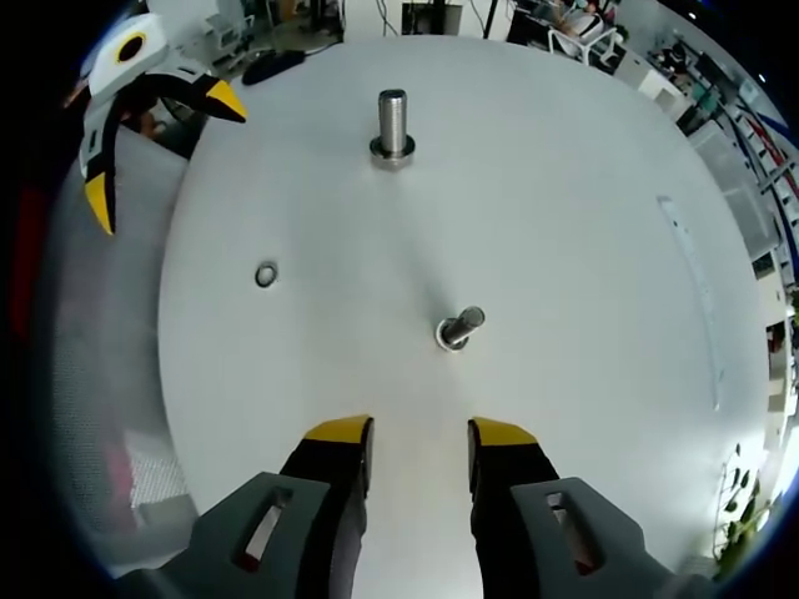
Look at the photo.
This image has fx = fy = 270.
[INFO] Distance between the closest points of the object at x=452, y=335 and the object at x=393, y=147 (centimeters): 11.7
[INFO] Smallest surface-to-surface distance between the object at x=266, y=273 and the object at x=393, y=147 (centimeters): 10.5
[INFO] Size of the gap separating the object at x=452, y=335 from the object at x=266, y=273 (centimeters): 11.2
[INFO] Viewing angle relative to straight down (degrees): 16
